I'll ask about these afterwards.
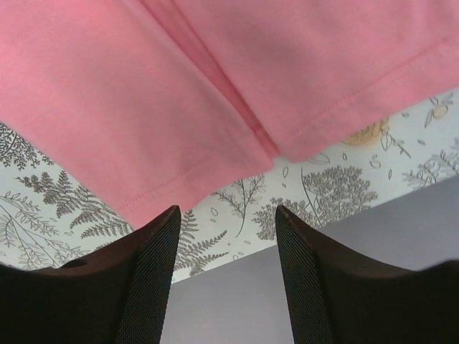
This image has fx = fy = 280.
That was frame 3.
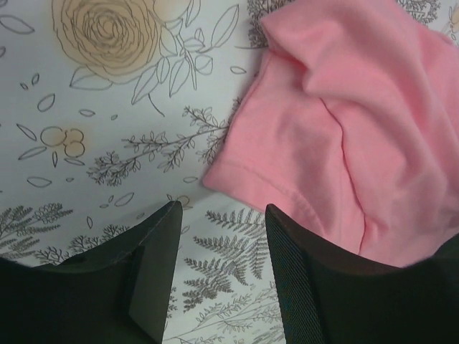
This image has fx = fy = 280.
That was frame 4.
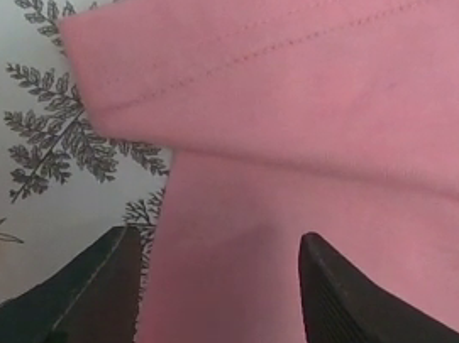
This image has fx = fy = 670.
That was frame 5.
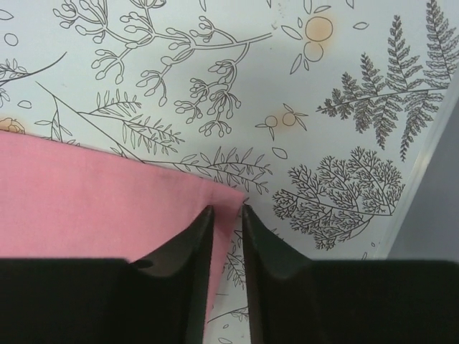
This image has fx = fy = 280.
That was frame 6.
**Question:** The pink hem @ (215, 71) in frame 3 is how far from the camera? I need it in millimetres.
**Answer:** Roughly 139 mm

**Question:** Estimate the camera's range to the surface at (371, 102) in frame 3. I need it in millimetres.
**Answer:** Roughly 141 mm

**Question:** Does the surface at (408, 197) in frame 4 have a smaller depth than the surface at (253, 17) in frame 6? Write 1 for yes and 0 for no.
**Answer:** 0

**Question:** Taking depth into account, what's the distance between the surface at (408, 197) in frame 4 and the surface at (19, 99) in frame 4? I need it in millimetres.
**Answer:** Roughly 242 mm

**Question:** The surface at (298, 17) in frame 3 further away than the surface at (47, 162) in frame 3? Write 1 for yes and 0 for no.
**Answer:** 0

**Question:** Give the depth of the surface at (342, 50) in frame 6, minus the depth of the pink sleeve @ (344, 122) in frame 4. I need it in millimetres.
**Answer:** -27 mm

